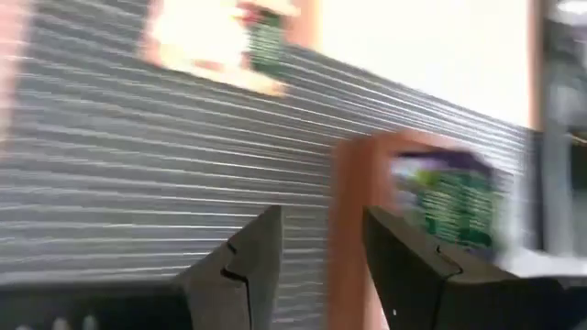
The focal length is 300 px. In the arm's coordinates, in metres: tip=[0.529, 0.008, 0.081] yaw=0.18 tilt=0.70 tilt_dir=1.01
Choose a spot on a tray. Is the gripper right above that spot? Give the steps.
Tray: at (344, 202)
Where the gripper would land: (246, 213)
Offset right in the image ≈ 0.056 m
Offset up in the image ≈ 0.007 m
Image right, in the arm's axes = (cos(yaw), sin(yaw)) = (cos(0.18), sin(0.18)) = (0.984, 0.179)
Image up, in the arm's axes = (-sin(yaw), cos(yaw)) = (-0.179, 0.984)
Move = offset right * image right + offset up * image up = 0.056 * (0.984, 0.179) + 0.007 * (-0.179, 0.984) = (0.054, 0.017) m
Target = tip + move = (0.529, 0.008) + (0.054, 0.017) = (0.583, 0.025) m
Length of the move = sqrt(0.054^2 + 0.017^2) = 0.057 m
Lined up (within 0.02 m)? 0.057 >= 0.02, so no
